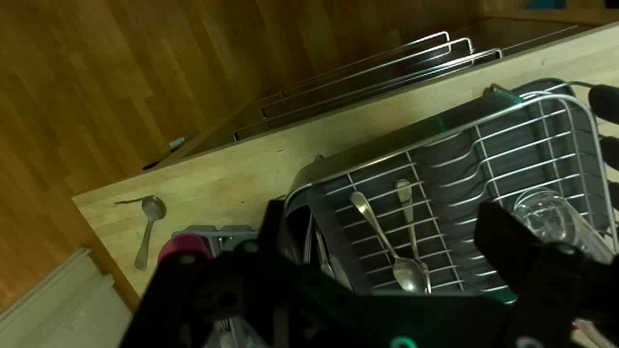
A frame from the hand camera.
Query: How far back from the lens is the spoon at (408, 275)?
Result: The depth is 1.7 feet.
Query: Need the closer of the dish rack at (396, 140) and point (178, 134) to the camera.
Result: Closer: the dish rack at (396, 140)
Query: I'd like the distance from the camera to point (60, 106).
Result: 5.4 feet from the camera.
Query: Let me check the distance from the dish rack at (396, 140) to point (72, 232).
Result: Approximately 6.8 feet.
Query: How far away does point (293, 258) sit from the point where this was shot?
Result: 1.4 feet or so.
